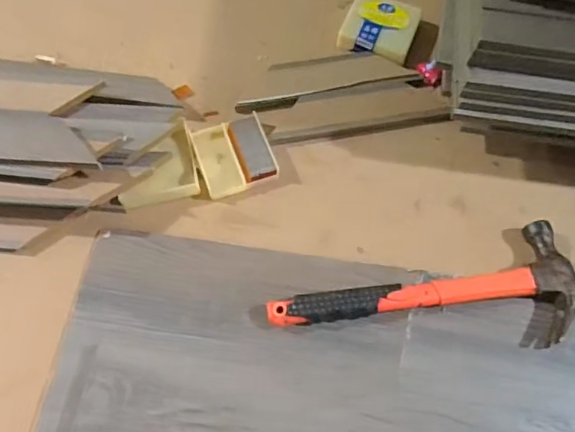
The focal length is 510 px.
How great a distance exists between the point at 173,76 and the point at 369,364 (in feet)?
1.109

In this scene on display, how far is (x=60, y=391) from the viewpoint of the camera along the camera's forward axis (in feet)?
1.256

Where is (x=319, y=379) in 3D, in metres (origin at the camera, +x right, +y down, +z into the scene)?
(0.024, 0.123, 0.382)

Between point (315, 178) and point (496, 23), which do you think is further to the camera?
point (315, 178)

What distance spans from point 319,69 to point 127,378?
0.338 m

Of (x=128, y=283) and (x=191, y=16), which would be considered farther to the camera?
(x=191, y=16)

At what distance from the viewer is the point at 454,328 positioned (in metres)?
0.408

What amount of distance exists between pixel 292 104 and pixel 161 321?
236 mm

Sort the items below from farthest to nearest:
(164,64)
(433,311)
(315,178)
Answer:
(164,64)
(315,178)
(433,311)

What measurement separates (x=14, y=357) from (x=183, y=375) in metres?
0.139

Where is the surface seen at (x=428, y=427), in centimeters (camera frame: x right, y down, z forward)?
(10.1, 15.1, 36.3)

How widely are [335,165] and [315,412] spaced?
0.218 m

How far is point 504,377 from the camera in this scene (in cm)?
38.7

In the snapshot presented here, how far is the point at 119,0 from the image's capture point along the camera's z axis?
22.48 inches

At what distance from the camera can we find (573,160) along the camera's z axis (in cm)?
47.8

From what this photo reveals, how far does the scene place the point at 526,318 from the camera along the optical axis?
1.355 feet

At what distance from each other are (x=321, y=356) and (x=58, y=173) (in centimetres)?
25.7

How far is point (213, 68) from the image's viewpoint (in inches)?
20.69

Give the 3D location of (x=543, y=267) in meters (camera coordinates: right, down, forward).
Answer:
(0.209, 0.042, 0.414)

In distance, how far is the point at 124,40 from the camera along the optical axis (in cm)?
54.4

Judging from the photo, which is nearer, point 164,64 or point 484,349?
point 484,349

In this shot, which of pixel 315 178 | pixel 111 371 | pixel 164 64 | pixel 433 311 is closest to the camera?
pixel 111 371

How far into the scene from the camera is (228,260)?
43.7 centimetres
